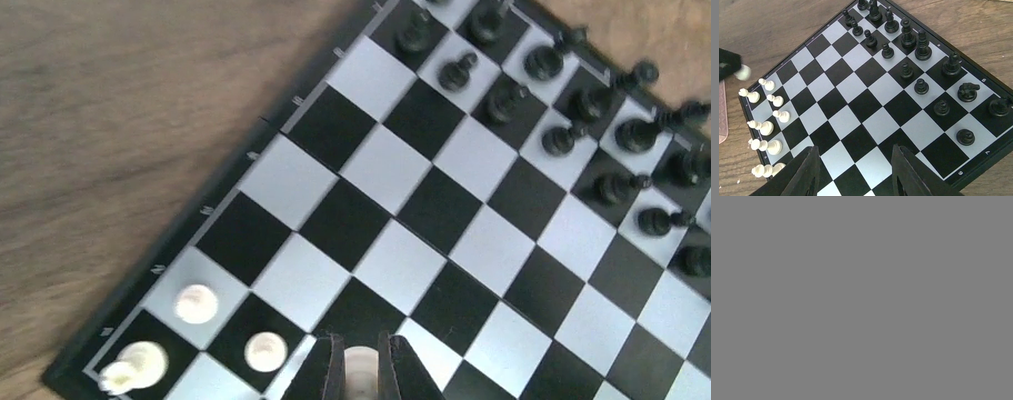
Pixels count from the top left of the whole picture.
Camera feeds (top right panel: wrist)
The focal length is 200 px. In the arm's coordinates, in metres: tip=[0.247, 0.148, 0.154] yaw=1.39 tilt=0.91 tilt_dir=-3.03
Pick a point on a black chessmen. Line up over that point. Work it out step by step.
Black chessmen: pixel (907, 43)
Going straight down, the gripper lands at: (896, 168)
Offset right in the picture ≈ 0.027 m
Offset up in the picture ≈ 0.143 m
Picture right, in the arm's axes = (cos(yaw), sin(yaw)) = (cos(1.39), sin(1.39)) = (0.180, 0.984)
Picture up, in the arm's axes = (-sin(yaw), cos(yaw)) = (-0.984, 0.180)
Move = offset right × picture right + offset up × picture up = 0.027 × (0.180, 0.984) + 0.143 × (-0.984, 0.180) = (-0.136, 0.052) m
Goal = tip + move = (0.247, 0.148) + (-0.136, 0.052) = (0.111, 0.200) m
Length of the move = √((-0.136)² + 0.052²) = 0.146 m
Already lined up (within 0.02 m)? 0.146 ≥ 0.02, so no
